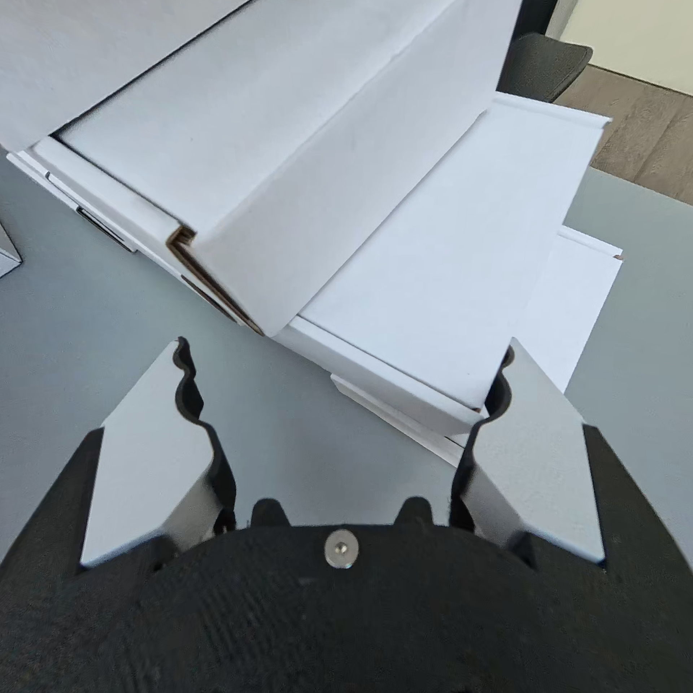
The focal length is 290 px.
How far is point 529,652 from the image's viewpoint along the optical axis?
4.0 centimetres

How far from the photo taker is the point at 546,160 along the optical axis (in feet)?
0.422

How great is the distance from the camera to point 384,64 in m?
0.078

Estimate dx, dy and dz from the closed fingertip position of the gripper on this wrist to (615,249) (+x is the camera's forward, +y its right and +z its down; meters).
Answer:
(0.020, 0.162, -0.044)

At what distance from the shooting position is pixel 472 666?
1.52 inches

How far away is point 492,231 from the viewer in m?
0.119

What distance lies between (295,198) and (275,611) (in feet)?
0.280

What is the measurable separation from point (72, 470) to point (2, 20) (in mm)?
95

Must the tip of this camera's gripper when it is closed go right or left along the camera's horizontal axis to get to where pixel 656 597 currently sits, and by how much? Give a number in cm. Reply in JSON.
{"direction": "right", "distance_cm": 5.2}

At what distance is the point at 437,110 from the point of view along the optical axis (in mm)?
107

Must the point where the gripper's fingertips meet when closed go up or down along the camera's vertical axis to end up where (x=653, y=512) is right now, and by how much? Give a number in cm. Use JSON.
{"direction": "down", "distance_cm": 4.7}

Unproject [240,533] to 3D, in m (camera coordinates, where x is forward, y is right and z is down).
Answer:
(0.052, -0.019, 0.034)

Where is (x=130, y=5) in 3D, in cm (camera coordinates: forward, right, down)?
(7.1, -5.2, -8.3)

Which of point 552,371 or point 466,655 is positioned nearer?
point 466,655

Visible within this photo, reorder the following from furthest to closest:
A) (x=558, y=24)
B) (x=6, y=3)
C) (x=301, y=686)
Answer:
(x=558, y=24) → (x=6, y=3) → (x=301, y=686)

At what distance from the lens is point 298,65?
0.260 ft

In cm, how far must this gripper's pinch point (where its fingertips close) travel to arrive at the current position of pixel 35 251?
32.4

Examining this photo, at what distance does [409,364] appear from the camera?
101 millimetres

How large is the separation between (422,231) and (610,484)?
0.101 m

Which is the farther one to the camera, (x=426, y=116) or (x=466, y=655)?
(x=426, y=116)

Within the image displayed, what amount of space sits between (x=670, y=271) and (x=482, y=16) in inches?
9.48

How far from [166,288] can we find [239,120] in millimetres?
216

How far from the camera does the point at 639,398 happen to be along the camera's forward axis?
191mm

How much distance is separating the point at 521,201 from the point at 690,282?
204 millimetres

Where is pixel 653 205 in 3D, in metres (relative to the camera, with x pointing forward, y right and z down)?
(0.241, 0.254, -0.117)

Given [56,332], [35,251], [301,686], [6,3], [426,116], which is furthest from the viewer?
[35,251]

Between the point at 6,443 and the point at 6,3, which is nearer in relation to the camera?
the point at 6,3
